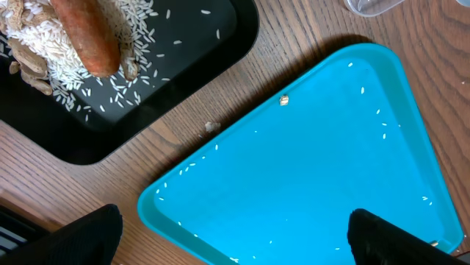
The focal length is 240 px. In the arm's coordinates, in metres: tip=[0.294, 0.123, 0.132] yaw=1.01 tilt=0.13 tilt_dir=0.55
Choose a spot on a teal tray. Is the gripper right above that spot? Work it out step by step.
Teal tray: at (252, 205)
Spot straight below the gripper: (216, 93)
Error right in the picture ~ 0.039 m
Error up in the picture ~ -0.141 m
Picture right, in the arm's axes = (cos(yaw), sin(yaw)) = (cos(1.01), sin(1.01)) = (0.532, 0.847)
Picture up, in the arm's axes = (-sin(yaw), cos(yaw)) = (-0.847, 0.532)
Move = error right * picture right + error up * picture up = 0.039 * (0.532, 0.847) + (-0.141) * (-0.847, 0.532) = (0.140, -0.042) m
Target = tip + move = (0.294, 0.123) + (0.140, -0.042) = (0.434, 0.081) m
Distance to move = sqrt(0.140**2 + (-0.042)**2) = 0.146 m
Lined up (within 0.02 m)? 0.146 >= 0.02, so no
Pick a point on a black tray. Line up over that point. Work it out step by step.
Black tray: at (78, 140)
Spot straight below the gripper: (216, 93)
Error right in the picture ~ -0.121 m
Error up in the picture ~ -0.032 m
Picture right, in the arm's axes = (cos(yaw), sin(yaw)) = (cos(1.01), sin(1.01)) = (0.532, 0.847)
Picture up, in the arm's axes = (-sin(yaw), cos(yaw)) = (-0.847, 0.532)
Move = error right * picture right + error up * picture up = -0.121 * (0.532, 0.847) + (-0.032) * (-0.847, 0.532) = (-0.037, -0.120) m
Target = tip + move = (0.294, 0.123) + (-0.037, -0.120) = (0.257, 0.003) m
Distance to move = sqrt((-0.037)**2 + (-0.120)**2) = 0.126 m
Lined up before moving (within 0.02 m)? 0.126 >= 0.02, so no
